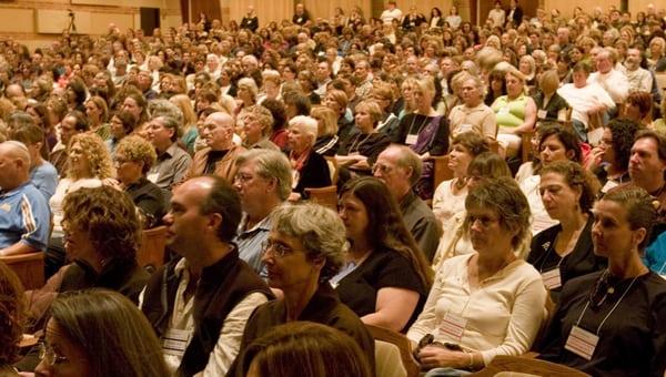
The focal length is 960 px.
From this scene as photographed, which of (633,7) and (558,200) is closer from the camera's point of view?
(558,200)

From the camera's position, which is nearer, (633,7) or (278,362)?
(278,362)

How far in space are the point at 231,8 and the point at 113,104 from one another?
14.1m

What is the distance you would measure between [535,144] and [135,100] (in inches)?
142

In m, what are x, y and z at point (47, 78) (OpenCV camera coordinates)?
(-3.55, -1.37, 11.93)

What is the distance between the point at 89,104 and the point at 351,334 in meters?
6.43

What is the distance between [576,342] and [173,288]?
133 cm

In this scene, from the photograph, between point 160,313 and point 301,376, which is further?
point 160,313

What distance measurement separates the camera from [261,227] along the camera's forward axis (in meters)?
3.86

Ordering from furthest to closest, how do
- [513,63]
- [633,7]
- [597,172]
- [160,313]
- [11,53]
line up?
1. [633,7]
2. [11,53]
3. [513,63]
4. [597,172]
5. [160,313]

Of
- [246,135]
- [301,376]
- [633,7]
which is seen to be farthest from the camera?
[633,7]

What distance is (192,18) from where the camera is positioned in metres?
24.6

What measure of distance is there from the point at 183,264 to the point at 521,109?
5575mm

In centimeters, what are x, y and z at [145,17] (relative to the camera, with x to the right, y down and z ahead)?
(-472, -432, 2423)

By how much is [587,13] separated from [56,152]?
1446 cm

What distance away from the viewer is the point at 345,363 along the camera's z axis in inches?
62.7

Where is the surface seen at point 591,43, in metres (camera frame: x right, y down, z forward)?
(3.30, -1.85, 12.27)

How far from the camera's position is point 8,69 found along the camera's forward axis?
14086 millimetres

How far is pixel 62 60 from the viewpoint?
15.8m

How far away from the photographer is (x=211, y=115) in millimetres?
6195

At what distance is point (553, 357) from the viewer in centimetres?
320

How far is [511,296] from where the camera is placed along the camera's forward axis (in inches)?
128

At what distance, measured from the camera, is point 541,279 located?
128 inches
